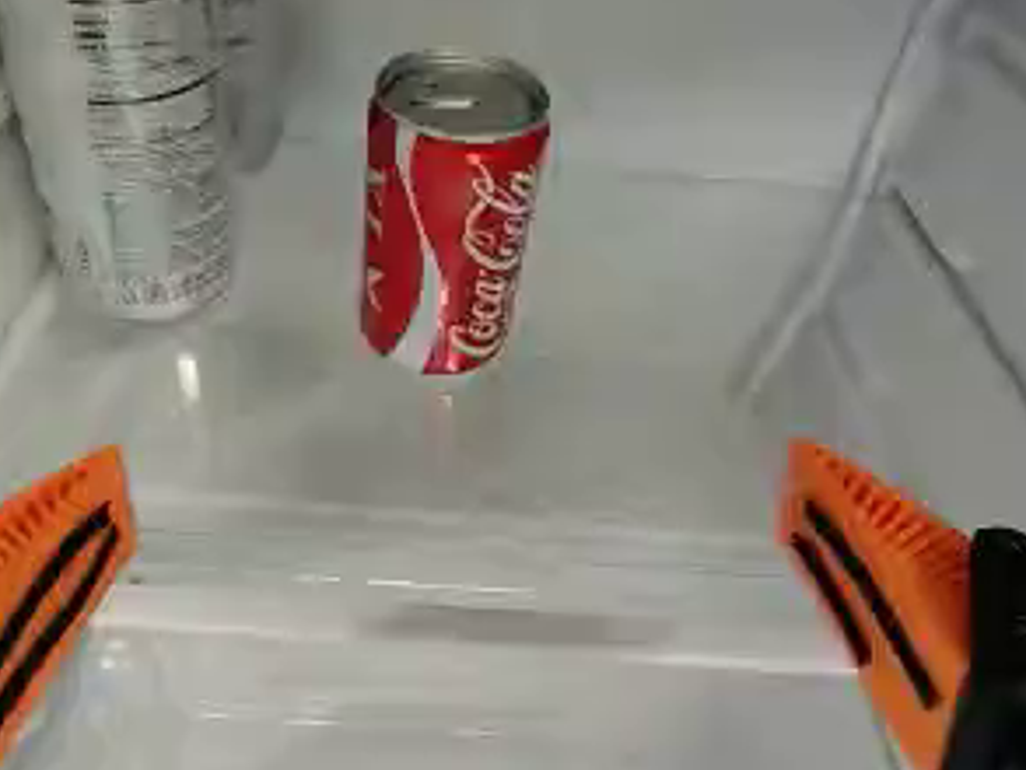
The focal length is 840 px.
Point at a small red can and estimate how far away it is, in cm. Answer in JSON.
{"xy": [456, 215], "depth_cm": 25.5}
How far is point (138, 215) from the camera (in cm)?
27.7
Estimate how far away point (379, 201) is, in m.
0.264
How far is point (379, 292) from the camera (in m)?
0.287
